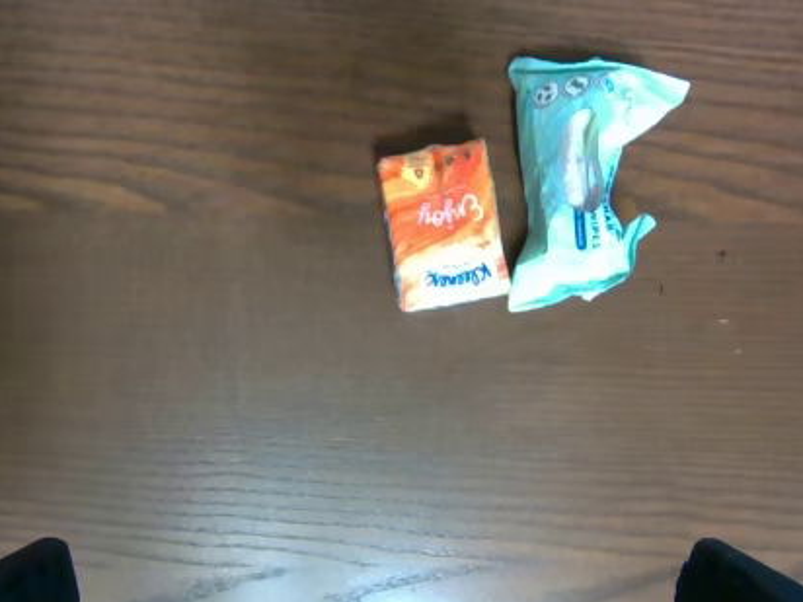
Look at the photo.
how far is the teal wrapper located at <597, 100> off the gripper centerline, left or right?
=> Maybe 10.0cm right.
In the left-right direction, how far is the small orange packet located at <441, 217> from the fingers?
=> From here, 3.0cm right.
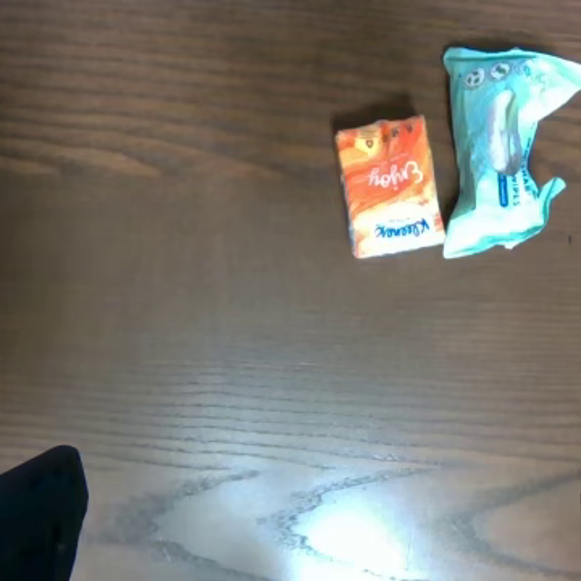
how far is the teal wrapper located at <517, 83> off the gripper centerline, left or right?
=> Maybe 10.0cm right.
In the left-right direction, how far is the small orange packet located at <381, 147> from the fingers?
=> From here, 2.7cm right.
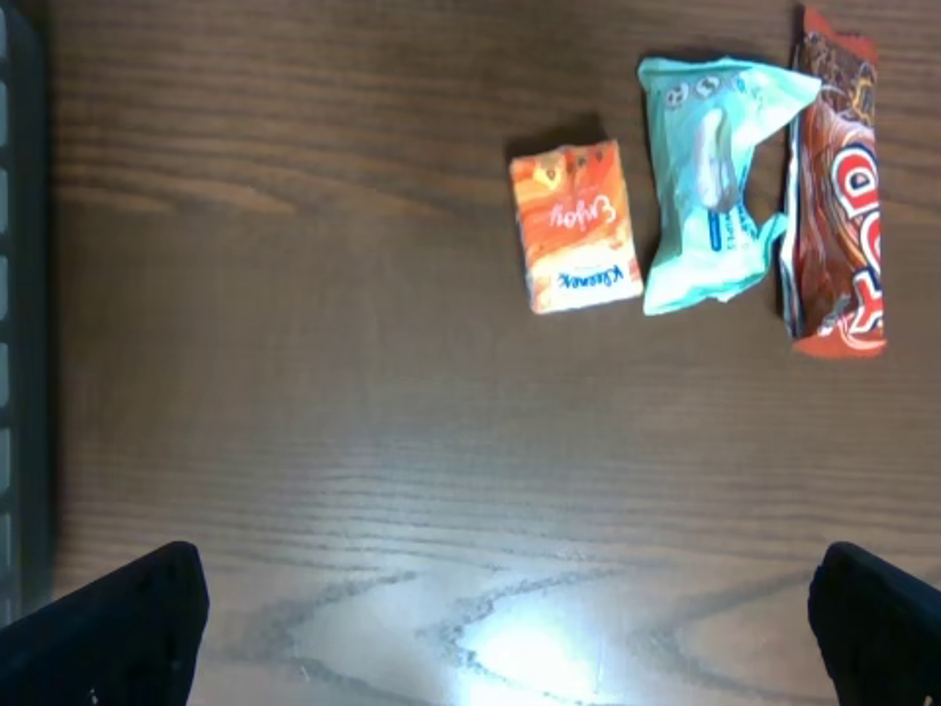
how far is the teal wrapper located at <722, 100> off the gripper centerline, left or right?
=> Maybe 9.6cm right.
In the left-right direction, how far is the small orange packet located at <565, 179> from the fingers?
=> From here, 2.7cm right.
